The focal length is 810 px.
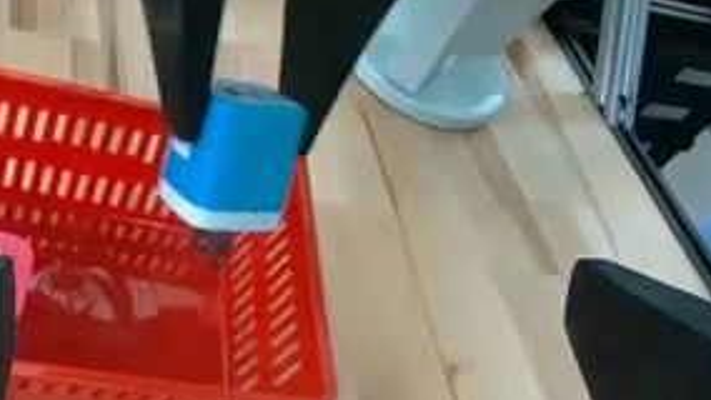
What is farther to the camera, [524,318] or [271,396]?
[524,318]

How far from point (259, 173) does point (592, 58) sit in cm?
39.7

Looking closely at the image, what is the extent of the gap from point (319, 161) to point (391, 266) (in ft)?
0.206

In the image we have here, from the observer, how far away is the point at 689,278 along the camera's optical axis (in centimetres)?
46.7

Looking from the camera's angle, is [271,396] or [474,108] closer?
[271,396]

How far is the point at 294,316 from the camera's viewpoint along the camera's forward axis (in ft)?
0.887

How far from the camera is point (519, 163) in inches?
18.54

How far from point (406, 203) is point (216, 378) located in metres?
0.150

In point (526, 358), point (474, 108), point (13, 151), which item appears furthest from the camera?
point (474, 108)

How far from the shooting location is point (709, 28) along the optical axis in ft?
2.041

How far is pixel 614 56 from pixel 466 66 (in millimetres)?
121

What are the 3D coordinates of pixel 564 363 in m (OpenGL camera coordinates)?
(0.091, -0.073, -0.386)

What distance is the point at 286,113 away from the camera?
226mm

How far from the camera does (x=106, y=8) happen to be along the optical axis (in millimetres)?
394

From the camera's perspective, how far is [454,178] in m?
0.435

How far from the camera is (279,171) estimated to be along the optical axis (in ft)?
0.759

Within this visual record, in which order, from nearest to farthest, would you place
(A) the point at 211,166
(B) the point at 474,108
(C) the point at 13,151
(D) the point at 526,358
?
(A) the point at 211,166, (C) the point at 13,151, (D) the point at 526,358, (B) the point at 474,108

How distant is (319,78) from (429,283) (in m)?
0.169

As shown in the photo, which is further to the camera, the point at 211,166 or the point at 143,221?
the point at 143,221

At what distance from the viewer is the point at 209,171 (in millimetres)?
219

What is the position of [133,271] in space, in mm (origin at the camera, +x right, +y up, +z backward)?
(-86, -28, -305)

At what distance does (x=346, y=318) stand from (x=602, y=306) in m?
0.243

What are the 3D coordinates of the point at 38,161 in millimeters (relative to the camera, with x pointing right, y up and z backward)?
(-119, 14, -289)
